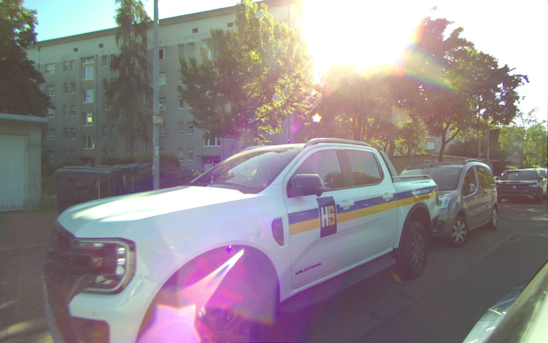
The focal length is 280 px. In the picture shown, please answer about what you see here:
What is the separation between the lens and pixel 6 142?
853 cm

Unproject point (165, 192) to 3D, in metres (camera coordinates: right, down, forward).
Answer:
(-0.88, 0.20, 2.38)

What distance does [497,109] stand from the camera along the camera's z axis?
736 inches

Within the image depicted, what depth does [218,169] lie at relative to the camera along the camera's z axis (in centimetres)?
329

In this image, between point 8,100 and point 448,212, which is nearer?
point 448,212

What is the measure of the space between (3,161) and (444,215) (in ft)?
38.5

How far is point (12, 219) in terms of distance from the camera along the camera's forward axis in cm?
729

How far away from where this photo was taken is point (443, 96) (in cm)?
1392

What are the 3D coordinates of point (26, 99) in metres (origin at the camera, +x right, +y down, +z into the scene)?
(-17.06, -4.60, 19.82)

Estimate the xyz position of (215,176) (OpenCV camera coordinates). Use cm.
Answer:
(-60, 9, 310)

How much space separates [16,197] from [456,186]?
12.1 metres

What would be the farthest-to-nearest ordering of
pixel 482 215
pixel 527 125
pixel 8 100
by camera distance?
pixel 527 125 > pixel 8 100 > pixel 482 215

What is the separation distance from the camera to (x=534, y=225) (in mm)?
7719

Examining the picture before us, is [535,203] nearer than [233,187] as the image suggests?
No

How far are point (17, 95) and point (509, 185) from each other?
2893 cm

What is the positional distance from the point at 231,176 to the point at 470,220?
18.4ft

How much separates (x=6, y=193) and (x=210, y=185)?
9456 mm

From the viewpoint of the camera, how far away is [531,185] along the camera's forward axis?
1262 cm

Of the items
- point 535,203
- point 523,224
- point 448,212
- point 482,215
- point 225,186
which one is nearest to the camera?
point 225,186

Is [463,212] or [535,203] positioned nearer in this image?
[463,212]

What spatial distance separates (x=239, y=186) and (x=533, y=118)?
275ft

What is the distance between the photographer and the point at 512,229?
23.3ft

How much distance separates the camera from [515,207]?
11.3 meters
